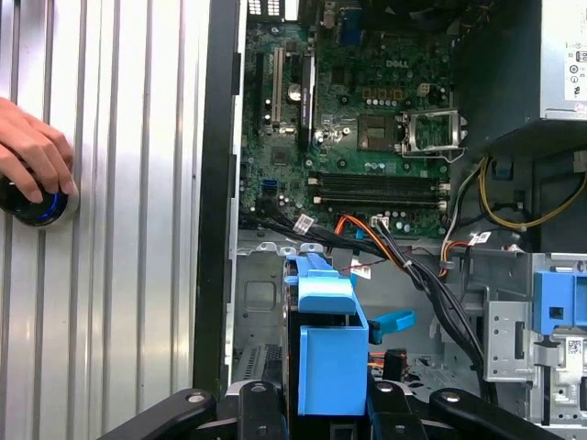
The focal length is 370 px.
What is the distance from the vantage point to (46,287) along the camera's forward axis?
1.397 ft

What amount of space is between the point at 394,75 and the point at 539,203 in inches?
8.89

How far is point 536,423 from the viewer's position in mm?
275

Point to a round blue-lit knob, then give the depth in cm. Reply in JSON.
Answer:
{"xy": [32, 206], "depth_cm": 38.6}

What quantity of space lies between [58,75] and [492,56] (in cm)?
48.6

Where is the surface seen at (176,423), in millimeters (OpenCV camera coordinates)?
(-30, 53, 95)

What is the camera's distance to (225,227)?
0.258 metres

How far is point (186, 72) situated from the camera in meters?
0.440

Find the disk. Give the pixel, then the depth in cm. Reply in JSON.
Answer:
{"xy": [323, 352], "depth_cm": 11.0}

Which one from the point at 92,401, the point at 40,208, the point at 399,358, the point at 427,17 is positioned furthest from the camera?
the point at 92,401

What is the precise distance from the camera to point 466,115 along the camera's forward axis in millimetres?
399

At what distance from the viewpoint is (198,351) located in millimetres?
255

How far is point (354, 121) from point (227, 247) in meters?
0.241

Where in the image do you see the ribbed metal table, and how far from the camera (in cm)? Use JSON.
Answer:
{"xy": [129, 276], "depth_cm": 42.9}

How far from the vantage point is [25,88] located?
0.434 m

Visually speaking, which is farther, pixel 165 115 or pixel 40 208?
pixel 165 115

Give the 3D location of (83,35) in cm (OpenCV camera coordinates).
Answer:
(-25.5, -23.2, 44.1)

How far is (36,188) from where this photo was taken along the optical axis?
1.229 feet

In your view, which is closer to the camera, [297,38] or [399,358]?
[399,358]
